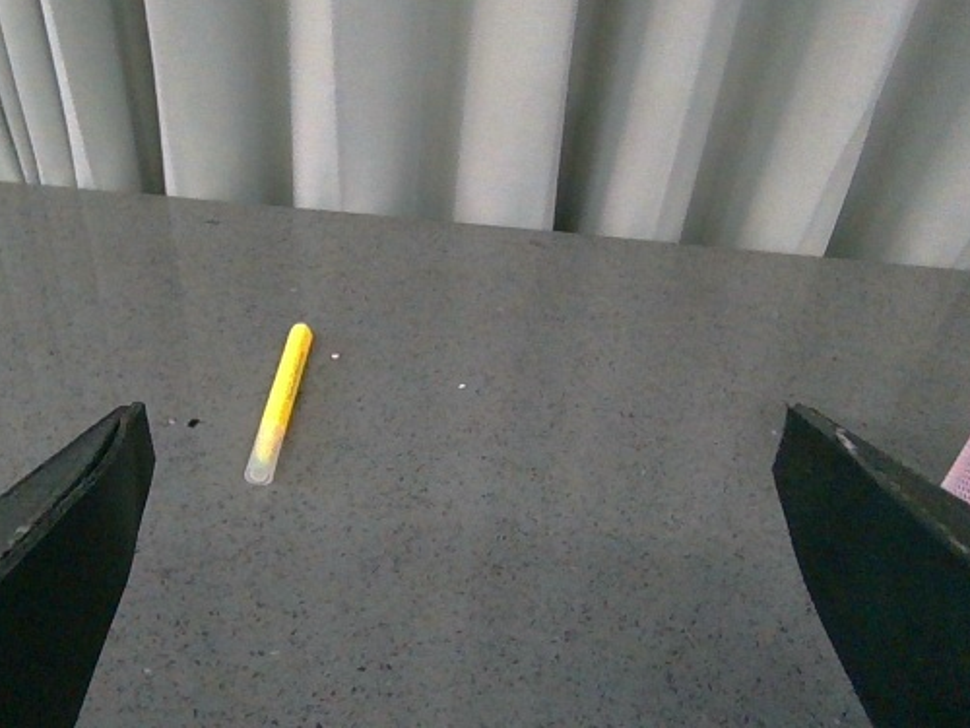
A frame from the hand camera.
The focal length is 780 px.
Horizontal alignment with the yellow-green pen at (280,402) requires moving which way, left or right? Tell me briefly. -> Left, no doubt.
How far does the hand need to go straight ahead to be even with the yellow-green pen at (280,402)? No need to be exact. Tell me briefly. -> 28cm along the approach axis.
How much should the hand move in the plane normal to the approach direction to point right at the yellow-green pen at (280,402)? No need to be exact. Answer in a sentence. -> Move 7cm left and 22cm down.
